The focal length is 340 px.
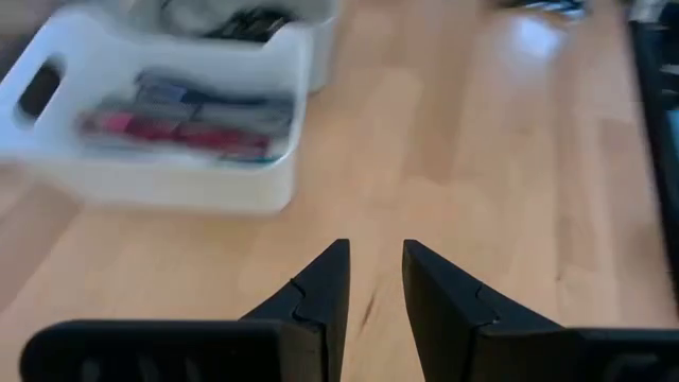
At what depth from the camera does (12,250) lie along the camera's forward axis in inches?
9.87

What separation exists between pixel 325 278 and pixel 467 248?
0.232 meters

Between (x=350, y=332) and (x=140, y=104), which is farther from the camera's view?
(x=140, y=104)

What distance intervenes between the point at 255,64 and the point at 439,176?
7.45 inches

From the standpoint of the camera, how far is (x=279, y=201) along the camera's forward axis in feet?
0.871

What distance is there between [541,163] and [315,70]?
23.2cm

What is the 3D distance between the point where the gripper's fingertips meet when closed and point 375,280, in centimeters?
16.1

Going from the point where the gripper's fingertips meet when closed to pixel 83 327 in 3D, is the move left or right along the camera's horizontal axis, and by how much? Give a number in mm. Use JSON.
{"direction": "left", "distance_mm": 37}

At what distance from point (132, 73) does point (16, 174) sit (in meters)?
0.125

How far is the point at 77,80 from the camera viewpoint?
0.277m

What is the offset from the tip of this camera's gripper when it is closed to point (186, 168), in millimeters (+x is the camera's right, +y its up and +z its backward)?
(-103, 35, -93)

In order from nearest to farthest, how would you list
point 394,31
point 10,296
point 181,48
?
point 10,296, point 181,48, point 394,31

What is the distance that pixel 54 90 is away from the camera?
0.864ft

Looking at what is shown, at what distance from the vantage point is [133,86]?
310mm

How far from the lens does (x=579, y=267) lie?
0.280m

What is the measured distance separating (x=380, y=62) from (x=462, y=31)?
0.406ft

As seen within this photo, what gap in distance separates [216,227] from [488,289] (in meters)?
0.238

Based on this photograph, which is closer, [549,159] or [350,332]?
[350,332]

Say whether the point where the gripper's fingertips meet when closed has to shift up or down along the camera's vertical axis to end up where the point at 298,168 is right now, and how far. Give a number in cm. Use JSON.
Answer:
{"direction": "up", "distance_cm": 4.2}

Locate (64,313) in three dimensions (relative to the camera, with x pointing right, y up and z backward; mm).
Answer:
(-192, -82, -233)

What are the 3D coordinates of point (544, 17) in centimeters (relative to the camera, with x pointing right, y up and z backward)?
(26.6, 23.3, -44.7)

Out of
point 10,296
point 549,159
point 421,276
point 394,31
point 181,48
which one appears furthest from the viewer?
point 394,31

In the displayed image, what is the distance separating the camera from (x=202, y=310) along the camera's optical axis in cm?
24.2

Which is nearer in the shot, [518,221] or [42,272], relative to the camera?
[42,272]

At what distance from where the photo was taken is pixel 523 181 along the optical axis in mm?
318

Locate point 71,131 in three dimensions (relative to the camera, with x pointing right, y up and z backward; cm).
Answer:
(-22.5, 5.2, -28.1)

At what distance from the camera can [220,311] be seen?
0.795ft
